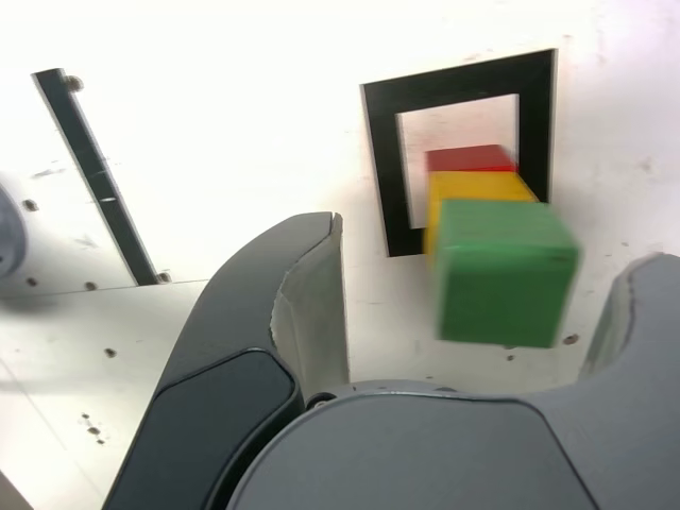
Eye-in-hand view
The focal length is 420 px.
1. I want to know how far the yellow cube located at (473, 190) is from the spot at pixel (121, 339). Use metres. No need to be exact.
0.30 metres
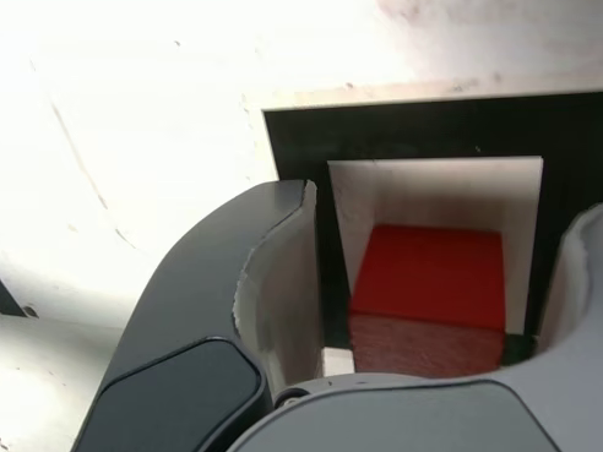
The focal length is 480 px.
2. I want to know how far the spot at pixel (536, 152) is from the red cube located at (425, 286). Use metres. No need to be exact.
0.05 metres
